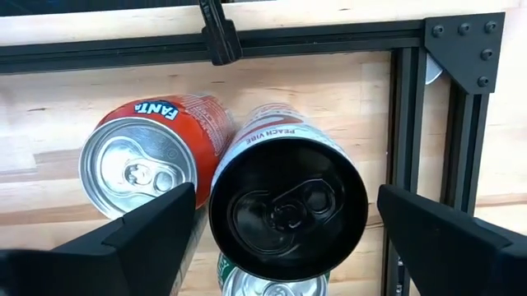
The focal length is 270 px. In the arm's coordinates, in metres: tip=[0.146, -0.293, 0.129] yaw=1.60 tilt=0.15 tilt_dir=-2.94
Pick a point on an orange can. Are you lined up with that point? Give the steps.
Orange can: at (156, 144)
Going straight down, the gripper lands at: (294, 193)
Offset right in the picture ≈ -0.060 m
Offset up in the picture ≈ 0.019 m
Picture right, in the arm's axes = (cos(yaw), sin(yaw)) = (cos(1.60), sin(1.60)) = (-0.029, 1.000)
Picture up, in the arm's axes = (-sin(yaw), cos(yaw)) = (-1.000, -0.029)
Move = offset right × picture right + offset up × picture up = -0.060 × (-0.029, 1.000) + 0.019 × (-1.000, -0.029) = (-0.017, -0.061) m
Target = tip + move = (0.146, -0.293) + (-0.017, -0.061) = (0.129, -0.354) m
Length of the move = √((-0.017)² + (-0.061)²) = 0.063 m
Lined up (within 0.02 m)? 0.063 ≥ 0.02, so no
